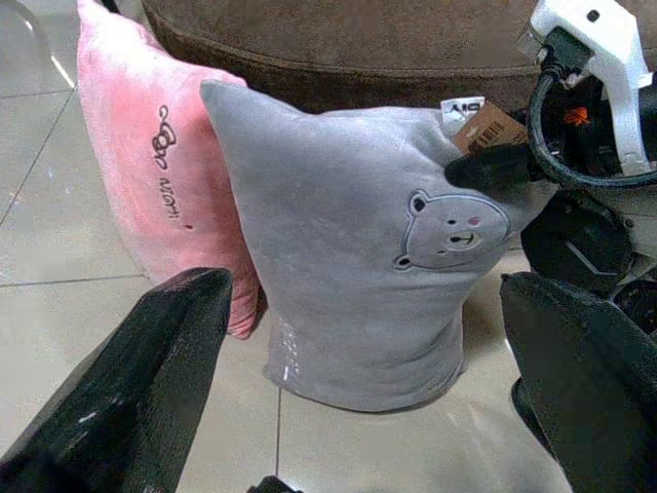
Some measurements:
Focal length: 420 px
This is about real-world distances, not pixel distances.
<question>Kindly provide the distance between pixel <636, 36> and pixel <192, 168>.</question>
<answer>Approx. 33.4 cm</answer>
<question>Now determine: pixel <298, 454> or pixel <79, 308>, which is farther from the camera?</question>
<answer>Pixel <79, 308></answer>
<question>I'm trying to figure out if pixel <568, 377> or pixel <192, 168> is closer to the camera. Which?</question>
<answer>Pixel <568, 377></answer>
<question>the depth at pixel <413, 343>?</question>
<answer>Approx. 41.7 cm</answer>
<question>Tell me how far into the scene pixel <636, 36> sits, measured from the camera.</question>
<answer>Approx. 19.3 cm</answer>
